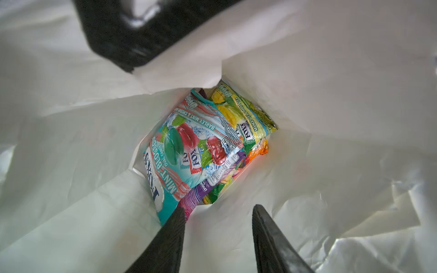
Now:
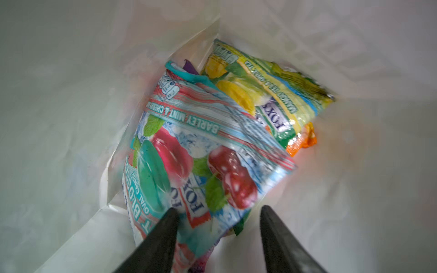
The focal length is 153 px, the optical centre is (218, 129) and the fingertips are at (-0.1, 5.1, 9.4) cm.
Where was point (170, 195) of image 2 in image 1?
[182, 156]
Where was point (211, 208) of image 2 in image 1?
[203, 165]
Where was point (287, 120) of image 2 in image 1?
[251, 134]
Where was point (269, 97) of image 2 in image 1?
[245, 120]
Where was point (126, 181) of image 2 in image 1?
[152, 150]
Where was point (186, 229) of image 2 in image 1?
[188, 174]
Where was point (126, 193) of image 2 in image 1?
[151, 157]
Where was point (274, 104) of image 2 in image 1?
[246, 124]
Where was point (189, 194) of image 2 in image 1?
[193, 156]
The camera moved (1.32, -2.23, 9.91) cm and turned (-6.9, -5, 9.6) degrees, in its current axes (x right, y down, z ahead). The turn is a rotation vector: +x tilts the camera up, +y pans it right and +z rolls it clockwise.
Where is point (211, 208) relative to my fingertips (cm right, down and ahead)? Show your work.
In image 1: (203, 165)
Lens distortion: small
With the camera's turn undone = (203, 165) rotated by (6.9, 5, -9.6) degrees = (221, 147)
Shift in y = 147 - 208 = -61 px
Pixels from centre = 147 - 129 = 18 px
Depth = (focal length × move down - pixels from centre × move ahead) / shift = (153 × (-2.23) - 18 × 9.91) / (-61) = (-341.19 - 178.38) / (-61) = -519.57 / (-61) = 8.5 cm
Right of the camera ≈ -0.4 cm
Down from the camera ≈ 4.1 cm
From the fingertips = (right, down, depth) - fingertips = (-0.4, 4.1, 8.5) - (-0.1, 5.1, 9.4) = (-0.3, -1.0, -0.9) cm
Between the fingers? maybe
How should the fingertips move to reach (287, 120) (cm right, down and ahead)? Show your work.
In image 1: (251, 134)
Lens distortion: small
With the camera's turn undone = (251, 134) rotated by (6.9, 5, -9.6) degrees = (264, 109)
Shift in x = 264 - 287 = -23 px
Pixels from centre = 264 - 218 = 46 px
Depth = (focal length × move right - pixels from centre × move ahead) / shift = (153 × 1.32 - 46 × 9.91) / (-23) = (201.96 - 455.86) / (-23) = -253.9 / (-23) = 11.0 cm
Right of the camera = (x - centre x) × depth / focal length = (287 - 218) × 11.0 / 153 = 5.0 cm
Down from the camera = (y - centre y) × depth / focal length = (120 - 129) × 11.0 / 153 = -0.6 cm
From the fingertips = (right, down, depth) - fingertips = (5.0, -0.6, 11.0) - (-0.1, 5.1, 9.4) = (5.1, -5.7, 1.6) cm
Between the fingers? no
